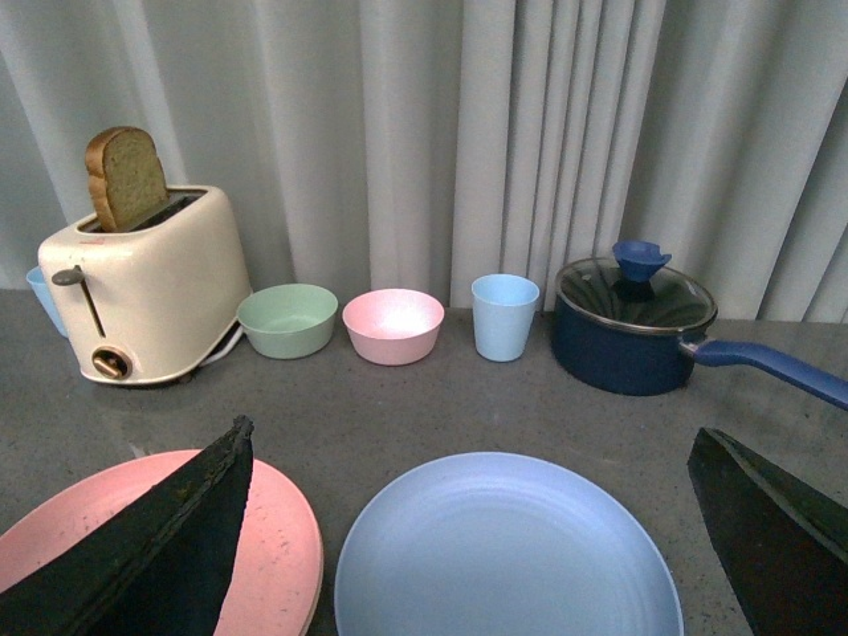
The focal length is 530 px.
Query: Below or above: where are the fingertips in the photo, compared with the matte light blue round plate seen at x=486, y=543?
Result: above
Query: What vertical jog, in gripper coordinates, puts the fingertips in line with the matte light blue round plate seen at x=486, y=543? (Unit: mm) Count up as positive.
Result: -263
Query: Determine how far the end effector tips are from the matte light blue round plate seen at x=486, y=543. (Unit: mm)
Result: 319
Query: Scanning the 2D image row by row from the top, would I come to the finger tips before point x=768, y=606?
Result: yes
